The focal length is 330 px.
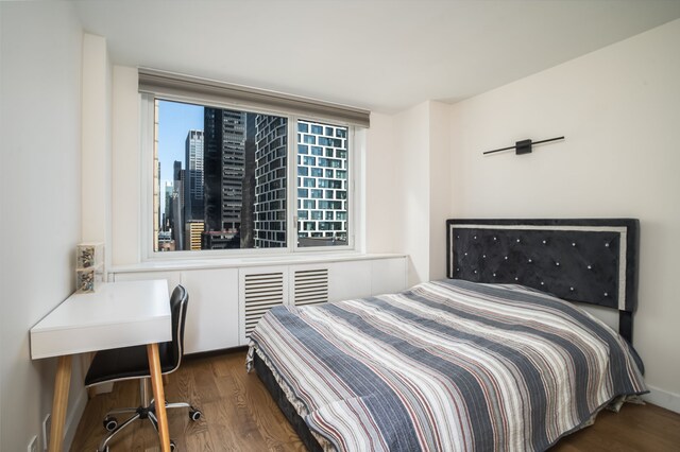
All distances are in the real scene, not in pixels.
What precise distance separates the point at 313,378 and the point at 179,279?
166cm

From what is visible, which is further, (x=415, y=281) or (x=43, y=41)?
(x=415, y=281)

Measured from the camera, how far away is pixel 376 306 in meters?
2.72

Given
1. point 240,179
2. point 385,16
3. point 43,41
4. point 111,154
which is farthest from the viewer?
point 240,179

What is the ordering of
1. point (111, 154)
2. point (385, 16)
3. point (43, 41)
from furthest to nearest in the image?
point (111, 154) > point (385, 16) > point (43, 41)

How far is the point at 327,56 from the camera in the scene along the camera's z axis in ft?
8.67

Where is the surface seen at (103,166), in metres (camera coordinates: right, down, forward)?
(-1.72, -0.44, 2.42)

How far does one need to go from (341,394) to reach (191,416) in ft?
3.73

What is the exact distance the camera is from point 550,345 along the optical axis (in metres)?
1.89

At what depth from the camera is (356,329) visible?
2201 millimetres

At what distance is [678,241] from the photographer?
83.7 inches

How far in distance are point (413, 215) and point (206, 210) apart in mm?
2228

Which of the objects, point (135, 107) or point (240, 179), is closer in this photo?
point (135, 107)

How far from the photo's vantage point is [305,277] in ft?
10.8

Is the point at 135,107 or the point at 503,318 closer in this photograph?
the point at 503,318

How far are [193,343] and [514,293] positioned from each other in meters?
2.65

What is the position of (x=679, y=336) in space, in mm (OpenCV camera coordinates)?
(2161, 707, 2121)

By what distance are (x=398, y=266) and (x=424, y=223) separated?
59 centimetres

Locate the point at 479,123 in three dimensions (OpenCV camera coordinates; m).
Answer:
(1.43, -1.05, 3.40)

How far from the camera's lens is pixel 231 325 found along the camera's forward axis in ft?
9.72

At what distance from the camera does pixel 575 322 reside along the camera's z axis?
216 centimetres

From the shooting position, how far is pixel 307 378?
1.66m

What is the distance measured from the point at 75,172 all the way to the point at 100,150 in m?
0.30
